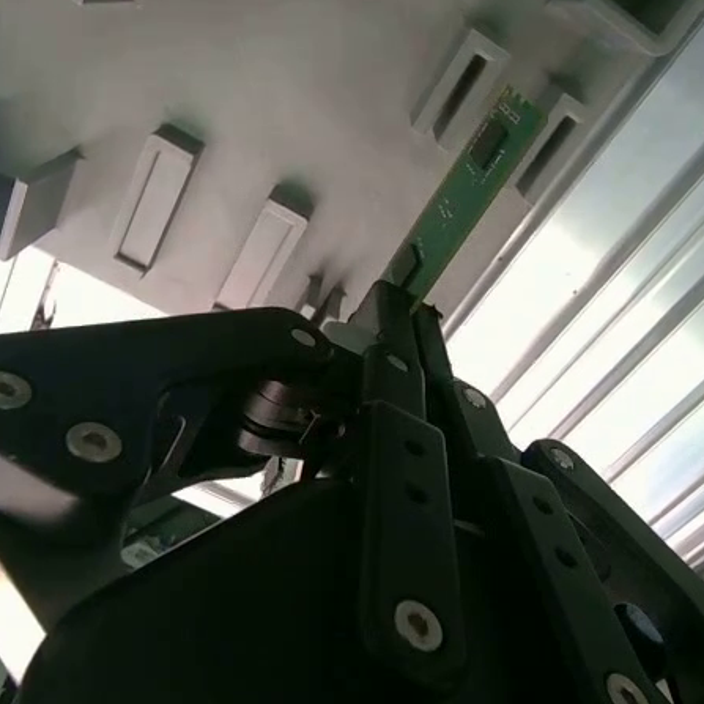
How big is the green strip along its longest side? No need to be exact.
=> 56 mm
